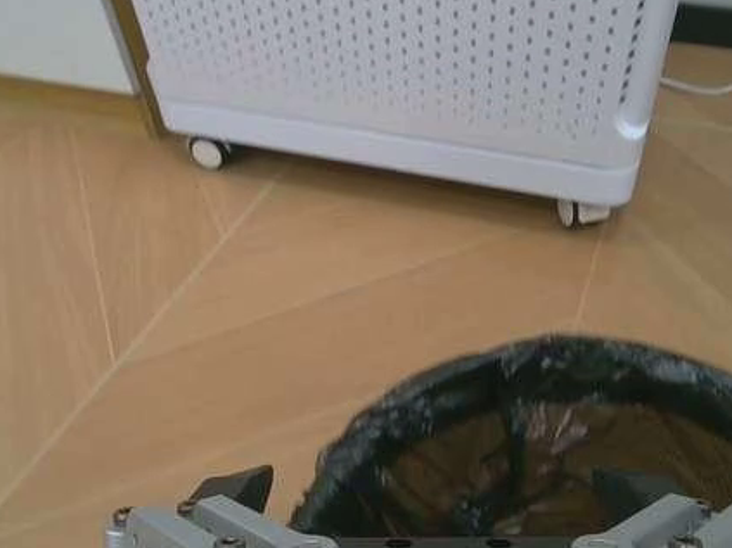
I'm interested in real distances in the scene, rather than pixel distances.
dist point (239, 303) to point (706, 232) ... 51 centimeters
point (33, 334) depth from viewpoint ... 70 centimeters
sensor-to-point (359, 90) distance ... 71 centimeters
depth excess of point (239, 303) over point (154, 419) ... 10 centimeters
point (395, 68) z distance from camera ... 68 centimeters
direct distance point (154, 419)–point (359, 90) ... 38 centimeters
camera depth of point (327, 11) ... 67 centimeters
